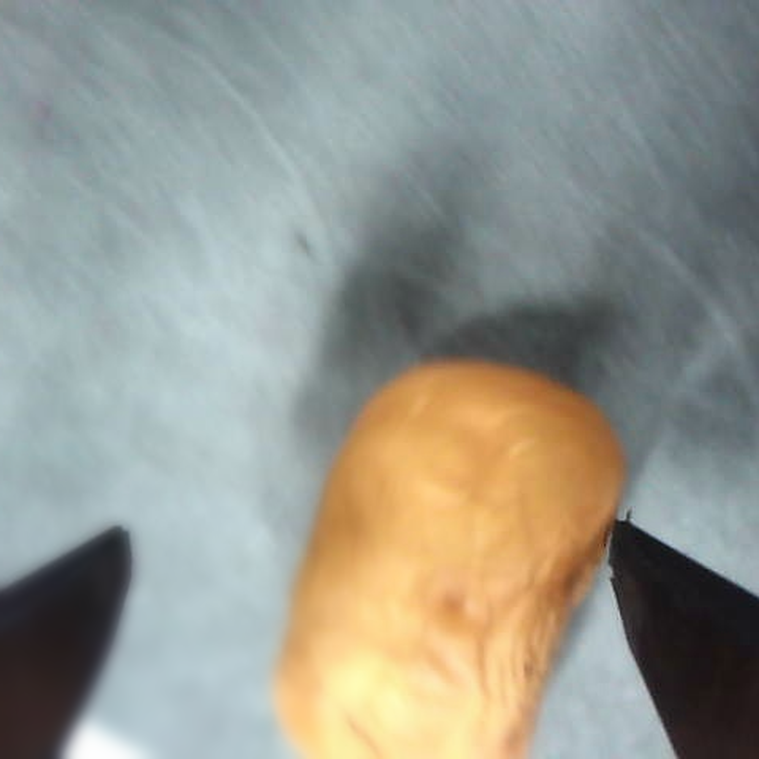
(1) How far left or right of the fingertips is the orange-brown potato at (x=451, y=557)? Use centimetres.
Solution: About 1 cm right.
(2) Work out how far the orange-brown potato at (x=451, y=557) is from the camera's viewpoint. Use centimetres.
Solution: 11 cm from the camera.
